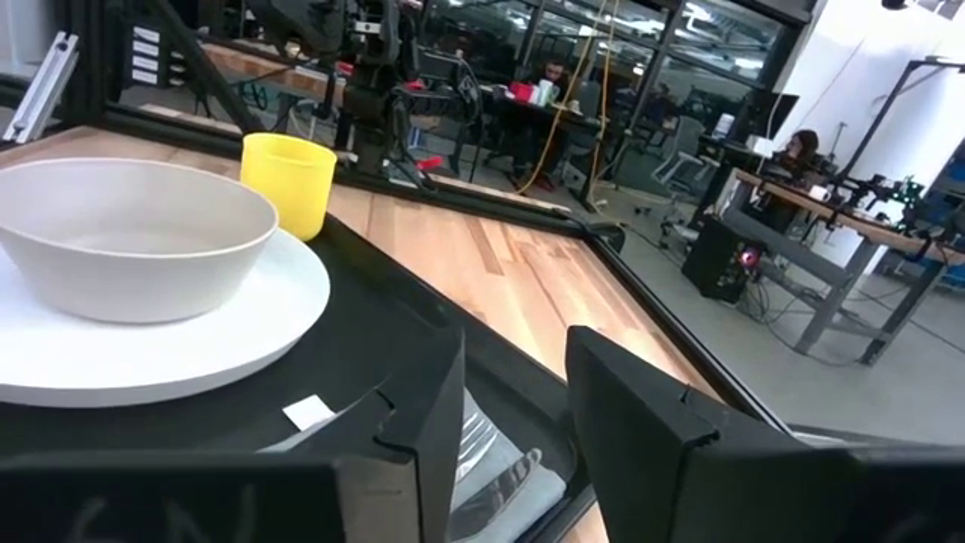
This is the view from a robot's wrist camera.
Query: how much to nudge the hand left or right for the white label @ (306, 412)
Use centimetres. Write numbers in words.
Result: Left twelve centimetres.
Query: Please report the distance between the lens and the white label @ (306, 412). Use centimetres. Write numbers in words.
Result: Thirty-one centimetres.
